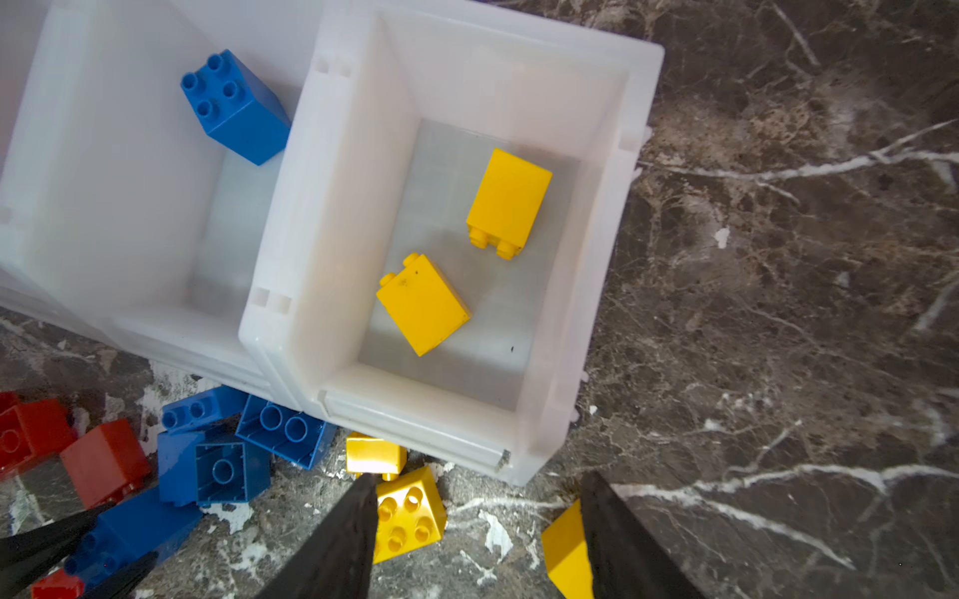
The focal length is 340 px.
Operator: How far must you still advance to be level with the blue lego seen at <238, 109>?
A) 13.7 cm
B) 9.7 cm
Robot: A
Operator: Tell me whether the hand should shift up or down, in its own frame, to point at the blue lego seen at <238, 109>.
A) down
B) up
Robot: B
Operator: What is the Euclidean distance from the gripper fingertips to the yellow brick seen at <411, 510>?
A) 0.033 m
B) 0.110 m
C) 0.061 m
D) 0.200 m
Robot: B
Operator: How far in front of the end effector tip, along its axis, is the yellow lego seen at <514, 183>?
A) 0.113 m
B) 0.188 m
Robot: A
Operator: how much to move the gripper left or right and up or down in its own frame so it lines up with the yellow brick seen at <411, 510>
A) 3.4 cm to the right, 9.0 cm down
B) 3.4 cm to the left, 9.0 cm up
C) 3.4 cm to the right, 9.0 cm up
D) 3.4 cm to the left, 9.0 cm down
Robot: D
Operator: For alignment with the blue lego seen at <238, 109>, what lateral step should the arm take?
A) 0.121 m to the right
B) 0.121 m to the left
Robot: B
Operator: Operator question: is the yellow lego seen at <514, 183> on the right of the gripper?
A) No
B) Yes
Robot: B
